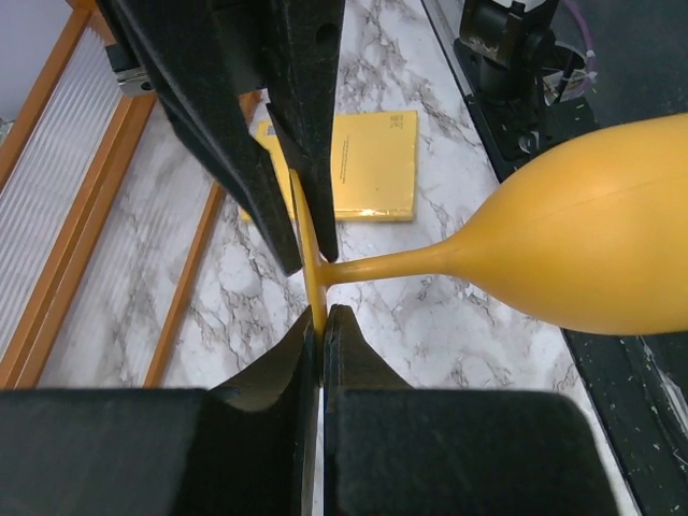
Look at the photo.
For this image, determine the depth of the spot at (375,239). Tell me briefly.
The scene depth at the spot at (375,239) is 19.6 inches.
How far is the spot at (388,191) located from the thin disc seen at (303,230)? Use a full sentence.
The thin disc seen at (303,230) lies at a distance from the spot at (388,191) of about 14.8 inches.
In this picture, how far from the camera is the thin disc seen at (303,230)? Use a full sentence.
The thin disc seen at (303,230) lies at roughly 5.4 inches from the camera.
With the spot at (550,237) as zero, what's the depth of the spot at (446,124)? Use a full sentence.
From the viewpoint, the spot at (446,124) is farther than the spot at (550,237) by approximately 15.6 inches.
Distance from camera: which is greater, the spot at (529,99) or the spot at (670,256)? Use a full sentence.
Between the spot at (529,99) and the spot at (670,256), the object deeper in the scene is the spot at (529,99).
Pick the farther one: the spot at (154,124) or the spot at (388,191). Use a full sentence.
Between the spot at (388,191) and the spot at (154,124), the one that lies farther from the camera is the spot at (154,124).
